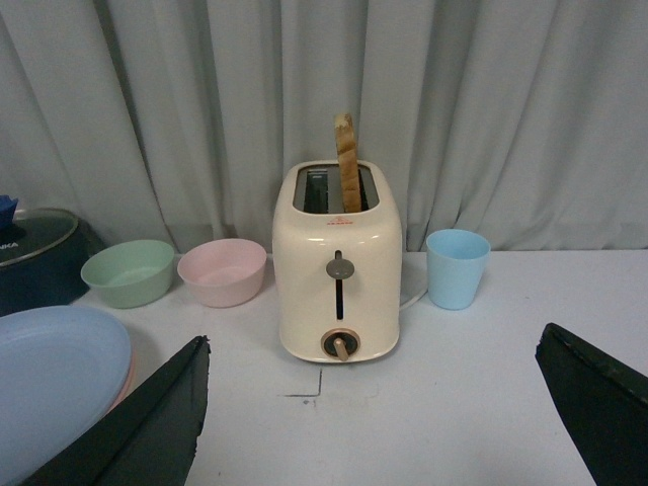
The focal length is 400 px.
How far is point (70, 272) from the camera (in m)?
0.54
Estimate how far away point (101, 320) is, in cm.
45.8
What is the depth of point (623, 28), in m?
0.44
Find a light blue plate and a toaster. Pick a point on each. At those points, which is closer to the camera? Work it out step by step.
Light blue plate: pixel (64, 353), depth ≈ 45.1 cm
Toaster: pixel (338, 258), depth ≈ 35.7 cm
Comparison: 35.7 < 45.1
Answer: toaster
